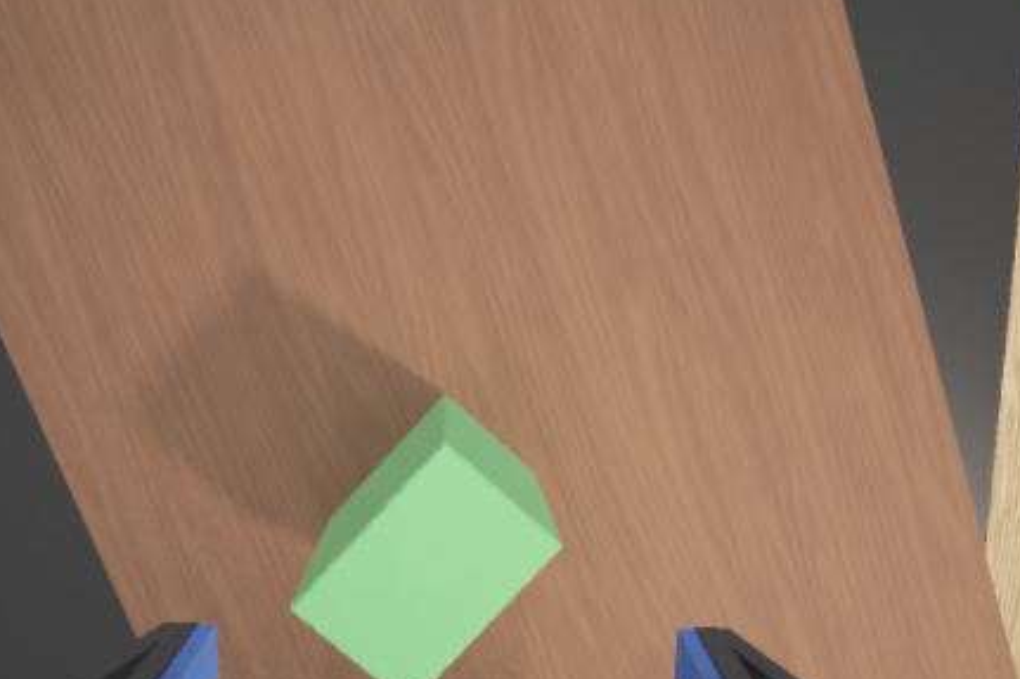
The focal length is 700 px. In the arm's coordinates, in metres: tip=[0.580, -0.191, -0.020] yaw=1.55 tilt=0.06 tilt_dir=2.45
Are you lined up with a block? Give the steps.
Block: at (427, 552)
Going straight down, the gripper lands at: (448, 481)
Offset right in the image ≈ -0.006 m
Offset up in the image ≈ -0.018 m
Image right, in the arm's axes = (cos(yaw), sin(yaw)) = (cos(1.55), sin(1.55)) = (0.021, 1.000)
Image up, in the arm's axes = (-sin(yaw), cos(yaw)) = (-1.000, 0.021)
Move = offset right × image right + offset up × image up = -0.006 × (0.021, 1.000) + (-0.018) × (-1.000, 0.021) = (0.018, -0.006) m
Goal = tip + move = (0.580, -0.191) + (0.018, -0.006) = (0.598, -0.197) m
Length of the move = √(0.018² + (-0.006)²) = 0.019 m
Lined up (within 0.02 m)? 0.019 < 0.02, so yes
